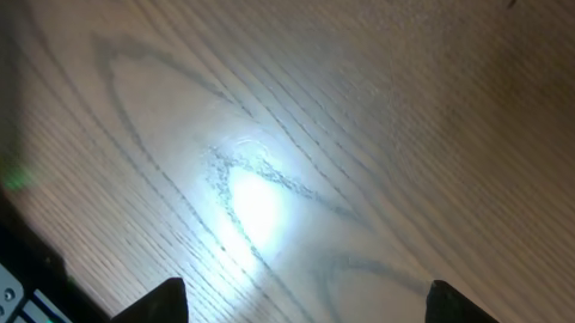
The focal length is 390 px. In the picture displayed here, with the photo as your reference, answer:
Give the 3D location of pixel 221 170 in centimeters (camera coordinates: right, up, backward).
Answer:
(-4.3, -0.6, -26.1)

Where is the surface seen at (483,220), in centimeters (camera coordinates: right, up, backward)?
(11.5, -3.5, -22.0)

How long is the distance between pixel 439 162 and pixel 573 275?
10.0cm

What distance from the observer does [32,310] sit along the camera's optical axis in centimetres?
30.3

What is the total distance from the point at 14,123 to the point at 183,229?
154mm

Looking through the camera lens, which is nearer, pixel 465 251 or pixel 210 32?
pixel 465 251

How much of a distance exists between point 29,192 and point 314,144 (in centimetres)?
23.1

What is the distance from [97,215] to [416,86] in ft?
0.80

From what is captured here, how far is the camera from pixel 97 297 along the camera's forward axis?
0.31 m

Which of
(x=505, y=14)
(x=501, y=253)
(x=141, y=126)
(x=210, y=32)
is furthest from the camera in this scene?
(x=141, y=126)

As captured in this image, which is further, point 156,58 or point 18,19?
point 18,19

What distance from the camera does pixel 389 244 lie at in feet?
0.78

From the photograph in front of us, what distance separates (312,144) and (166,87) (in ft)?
0.34

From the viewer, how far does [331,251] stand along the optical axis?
25.0 cm

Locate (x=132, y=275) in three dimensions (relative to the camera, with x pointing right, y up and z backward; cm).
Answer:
(-11.7, -8.6, -29.7)

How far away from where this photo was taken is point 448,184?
8.76 inches

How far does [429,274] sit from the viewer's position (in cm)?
23.5

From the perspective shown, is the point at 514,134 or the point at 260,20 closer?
the point at 514,134

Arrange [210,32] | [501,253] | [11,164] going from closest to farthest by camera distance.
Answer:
[501,253] → [210,32] → [11,164]

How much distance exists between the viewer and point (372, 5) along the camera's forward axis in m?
0.22

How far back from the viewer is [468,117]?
0.21 meters

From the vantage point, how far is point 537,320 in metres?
0.22

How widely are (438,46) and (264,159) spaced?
4.84 inches
